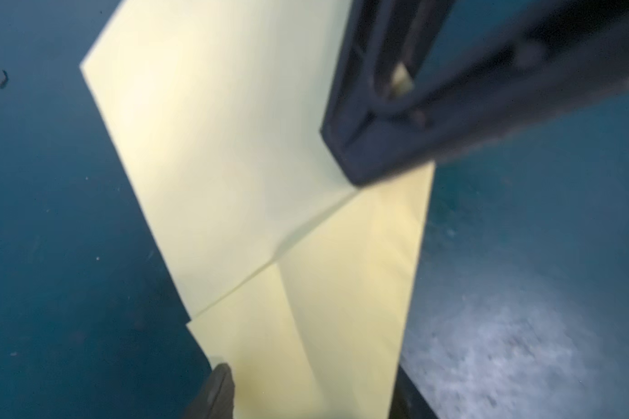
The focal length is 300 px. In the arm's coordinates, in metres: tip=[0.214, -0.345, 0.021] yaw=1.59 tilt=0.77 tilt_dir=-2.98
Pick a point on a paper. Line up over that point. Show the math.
Paper: pixel (289, 355)
Spot straight below the gripper: (308, 349)
Error right in the image ~ -0.006 m
Error up in the image ~ -0.001 m
Image right, in the arm's axes = (cos(yaw), sin(yaw)) = (cos(1.59), sin(1.59)) = (-0.019, 1.000)
Image up, in the arm's axes = (-sin(yaw), cos(yaw)) = (-1.000, -0.019)
Move = error right * image right + error up * image up = -0.006 * (-0.019, 1.000) + (-0.001) * (-1.000, -0.019) = (0.001, -0.006) m
Target = tip + move = (0.214, -0.345) + (0.001, -0.006) = (0.215, -0.351) m
Length of the move = sqrt(0.001**2 + (-0.006)**2) = 0.006 m
Lined up to begin with (within 0.02 m)? 0.006 < 0.02, so yes
